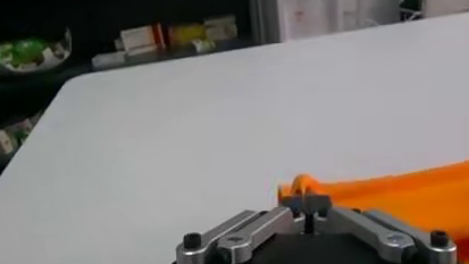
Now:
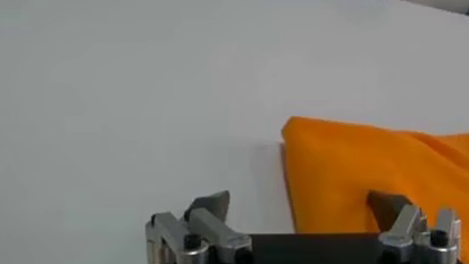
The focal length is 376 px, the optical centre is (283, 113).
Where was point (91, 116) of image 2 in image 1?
[167, 234]
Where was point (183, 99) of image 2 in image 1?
[243, 191]
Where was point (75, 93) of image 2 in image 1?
[150, 217]
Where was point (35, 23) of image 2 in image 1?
[108, 164]
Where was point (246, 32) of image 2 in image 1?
[286, 107]
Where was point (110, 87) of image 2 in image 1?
[178, 201]
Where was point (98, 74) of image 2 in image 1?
[165, 193]
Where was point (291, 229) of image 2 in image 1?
out of view
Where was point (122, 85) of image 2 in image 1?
[187, 196]
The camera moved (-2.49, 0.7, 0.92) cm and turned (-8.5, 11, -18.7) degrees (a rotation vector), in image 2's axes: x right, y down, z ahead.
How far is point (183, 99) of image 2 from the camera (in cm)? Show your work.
In image 1: (243, 191)
Lens distortion: small
Corrected for the turn = (243, 191) rotated by (8.5, -11, 18.7) degrees = (155, 108)
Shift in x = 155 - 183 = -28 px
Pixels from centre = 155 - 283 = -128 px
Depth = (focal length * move right - pixels from centre * move ahead) / shift = (376 * (-2.49) - (-128) * 0.92) / (-28) = (-936.24 - (-117.76)) / (-28) = -818.48 / (-28) = 29.2 cm
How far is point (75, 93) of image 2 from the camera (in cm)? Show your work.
In image 1: (150, 217)
Lens distortion: small
Corrected for the turn = (150, 217) rotated by (8.5, -11, 18.7) degrees = (47, 103)
Shift in x = 47 - 75 = -28 px
Pixels from centre = 47 - 283 = -236 px
Depth = (focal length * move right - pixels from centre * move ahead) / shift = (376 * (-2.49) - (-236) * 0.92) / (-28) = (-936.24 - (-217.12)) / (-28) = -719.12 / (-28) = 25.7 cm
